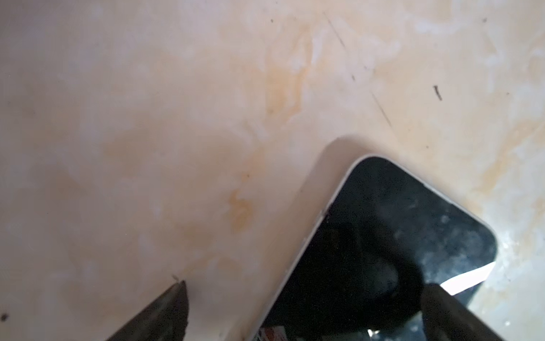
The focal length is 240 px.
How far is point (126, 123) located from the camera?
10.4cm

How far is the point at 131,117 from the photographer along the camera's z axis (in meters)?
0.103

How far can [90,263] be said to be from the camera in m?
0.109

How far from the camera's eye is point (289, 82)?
9.9cm

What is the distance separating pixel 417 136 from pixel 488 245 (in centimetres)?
5.1

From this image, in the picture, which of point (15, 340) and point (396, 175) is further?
point (15, 340)

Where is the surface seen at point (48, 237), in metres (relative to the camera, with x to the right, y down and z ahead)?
(-0.085, 0.024, 0.109)

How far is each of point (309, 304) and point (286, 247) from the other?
0.022 metres

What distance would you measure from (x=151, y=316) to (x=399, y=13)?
0.452ft

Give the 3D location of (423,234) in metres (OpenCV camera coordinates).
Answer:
(0.061, 0.024, 0.093)

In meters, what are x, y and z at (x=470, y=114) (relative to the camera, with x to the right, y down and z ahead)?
(0.088, -0.023, 0.097)

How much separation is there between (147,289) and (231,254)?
0.117ft

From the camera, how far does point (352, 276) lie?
0.096m

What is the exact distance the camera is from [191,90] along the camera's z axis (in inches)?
3.99

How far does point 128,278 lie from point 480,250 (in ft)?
0.472

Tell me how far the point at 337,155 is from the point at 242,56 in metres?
0.054

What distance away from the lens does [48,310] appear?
0.365ft

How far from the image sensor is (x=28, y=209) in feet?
0.354

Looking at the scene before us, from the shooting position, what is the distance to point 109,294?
11.0 cm
